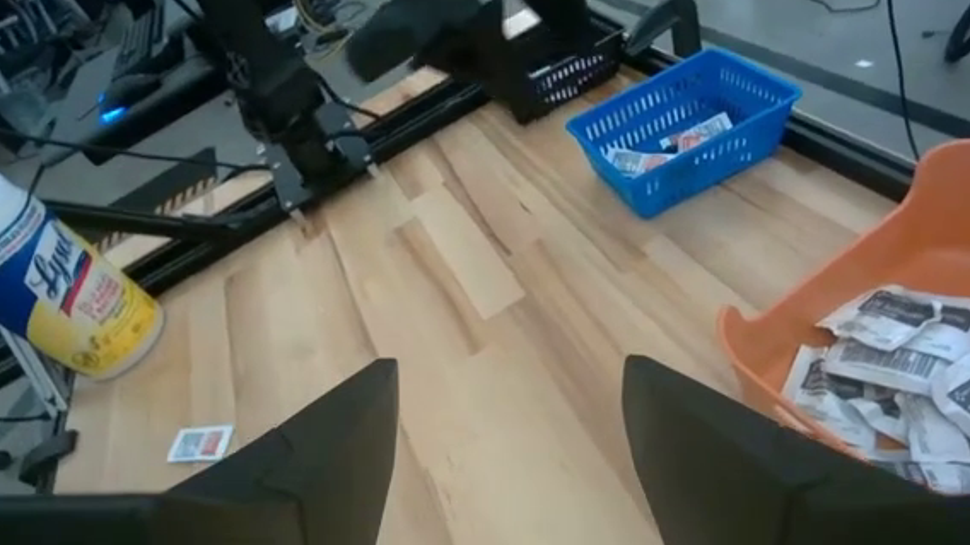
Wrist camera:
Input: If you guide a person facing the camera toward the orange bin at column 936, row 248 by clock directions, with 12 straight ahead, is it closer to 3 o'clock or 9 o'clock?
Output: 9 o'clock
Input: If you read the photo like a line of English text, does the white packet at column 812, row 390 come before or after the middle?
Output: after
